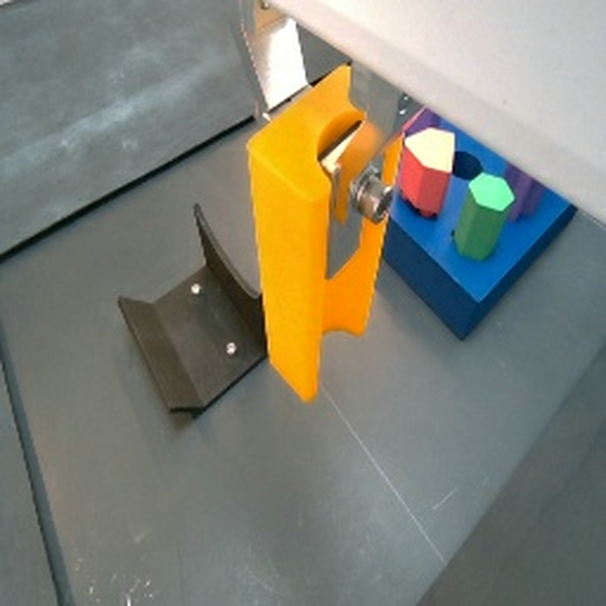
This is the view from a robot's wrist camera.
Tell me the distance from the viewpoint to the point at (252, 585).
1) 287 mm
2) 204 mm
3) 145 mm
1) 287 mm
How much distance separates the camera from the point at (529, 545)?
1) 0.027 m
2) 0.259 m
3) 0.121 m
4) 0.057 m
2) 0.259 m
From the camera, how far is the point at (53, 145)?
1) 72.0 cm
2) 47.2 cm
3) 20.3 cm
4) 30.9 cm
2) 47.2 cm
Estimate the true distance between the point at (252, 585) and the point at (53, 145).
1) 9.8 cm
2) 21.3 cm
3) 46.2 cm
3) 46.2 cm
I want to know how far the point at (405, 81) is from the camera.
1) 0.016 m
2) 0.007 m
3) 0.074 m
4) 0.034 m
3) 0.074 m
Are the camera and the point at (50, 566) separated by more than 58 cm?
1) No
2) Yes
1) No
